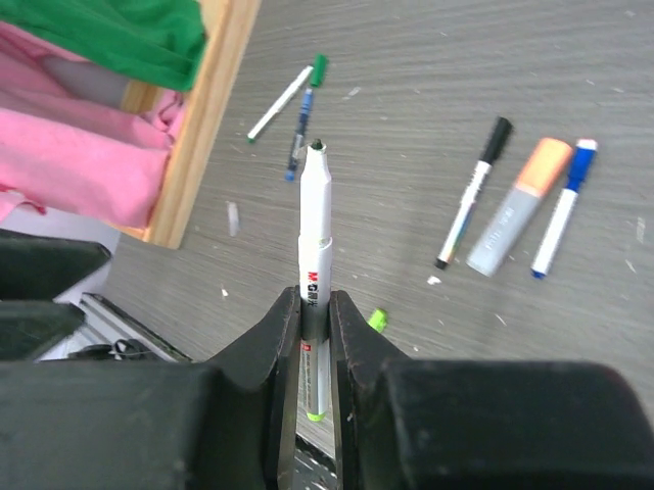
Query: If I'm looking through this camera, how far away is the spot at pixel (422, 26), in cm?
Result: The spot at pixel (422, 26) sits about 42.5 cm away.
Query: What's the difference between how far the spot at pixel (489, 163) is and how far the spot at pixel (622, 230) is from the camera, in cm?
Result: Just about 6.0 cm.
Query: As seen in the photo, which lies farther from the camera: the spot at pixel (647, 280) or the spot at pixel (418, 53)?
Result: The spot at pixel (418, 53), by depth.
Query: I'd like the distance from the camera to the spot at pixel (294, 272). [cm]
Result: 45.8 cm, roughly.
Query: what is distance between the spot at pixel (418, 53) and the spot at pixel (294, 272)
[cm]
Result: 27.0 cm
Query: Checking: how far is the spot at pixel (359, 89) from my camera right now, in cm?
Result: The depth is 45.8 cm.
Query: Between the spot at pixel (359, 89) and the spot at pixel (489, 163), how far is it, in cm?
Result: It comes to 18.8 cm.
